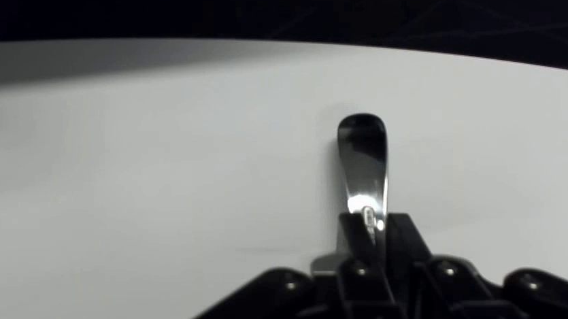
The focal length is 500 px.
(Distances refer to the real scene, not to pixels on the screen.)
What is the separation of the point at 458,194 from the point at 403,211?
0.082 feet

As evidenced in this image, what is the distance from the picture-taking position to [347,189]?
184 millimetres

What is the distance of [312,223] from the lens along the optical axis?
19.2cm

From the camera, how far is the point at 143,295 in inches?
6.98

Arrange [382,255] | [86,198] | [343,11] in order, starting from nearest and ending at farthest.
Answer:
[382,255], [86,198], [343,11]

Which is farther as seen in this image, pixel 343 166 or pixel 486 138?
pixel 486 138

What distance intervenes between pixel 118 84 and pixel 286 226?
8.9 cm

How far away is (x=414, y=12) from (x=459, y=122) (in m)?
1.02

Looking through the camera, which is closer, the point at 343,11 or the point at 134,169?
the point at 134,169

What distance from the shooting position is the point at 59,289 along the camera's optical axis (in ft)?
0.57

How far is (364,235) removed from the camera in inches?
5.88

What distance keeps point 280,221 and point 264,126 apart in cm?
4.0

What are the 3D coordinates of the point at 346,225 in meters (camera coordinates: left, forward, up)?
(-0.020, 0.158, -0.021)

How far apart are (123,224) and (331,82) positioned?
0.10 m

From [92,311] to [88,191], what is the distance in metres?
0.04

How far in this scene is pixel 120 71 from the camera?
206 millimetres

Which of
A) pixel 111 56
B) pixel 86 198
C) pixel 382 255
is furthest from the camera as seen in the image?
pixel 111 56

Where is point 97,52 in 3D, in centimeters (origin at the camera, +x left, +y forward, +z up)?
(7.6, 20.7, 4.4)

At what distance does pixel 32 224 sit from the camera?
18.2 centimetres

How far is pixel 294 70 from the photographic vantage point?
0.21m

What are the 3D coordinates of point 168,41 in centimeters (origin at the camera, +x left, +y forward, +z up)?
(4.8, 21.2, 4.9)

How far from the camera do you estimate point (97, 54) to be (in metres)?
0.21

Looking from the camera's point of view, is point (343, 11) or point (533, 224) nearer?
point (533, 224)
